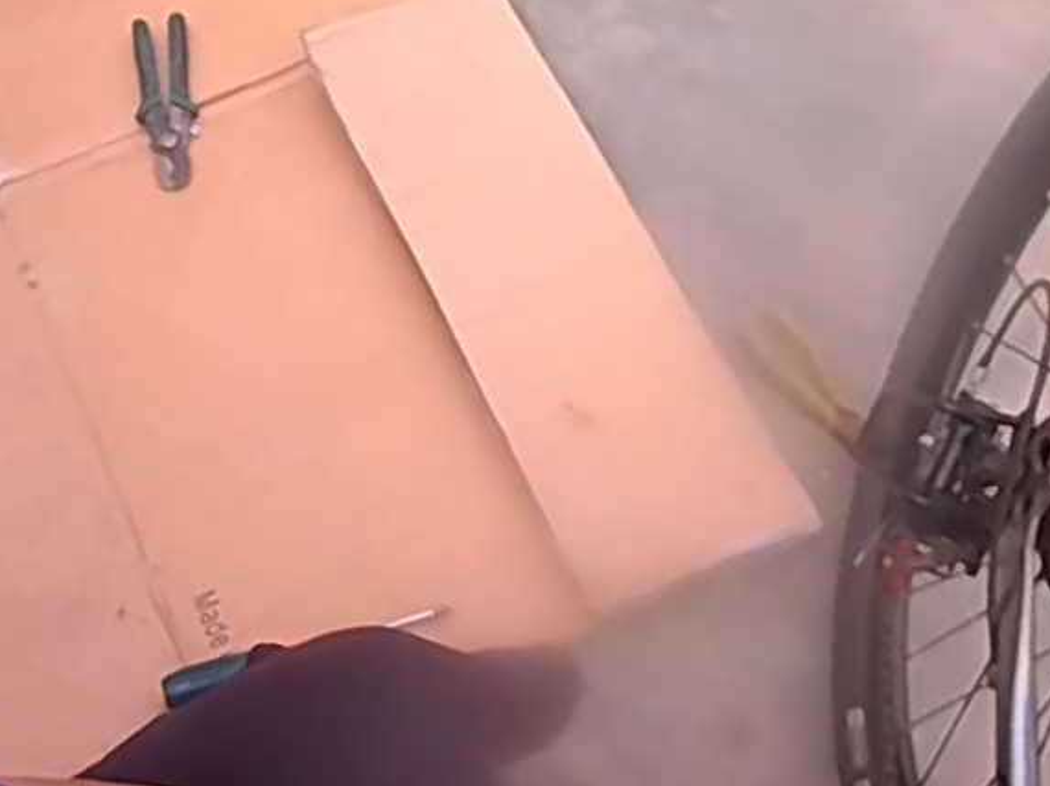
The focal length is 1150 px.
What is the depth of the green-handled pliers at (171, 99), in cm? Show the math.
Opposite edges: (144, 20), (166, 191)
Real size parallel to the image plane ≈ 15.9 cm
Size in the image = √((166 − 144)² + (191 − 20)²) = 172 px
Distance from the camera = focal length × real size ÷ size in the image = 1150 × 15.9 ÷ 172 = 106.3 cm
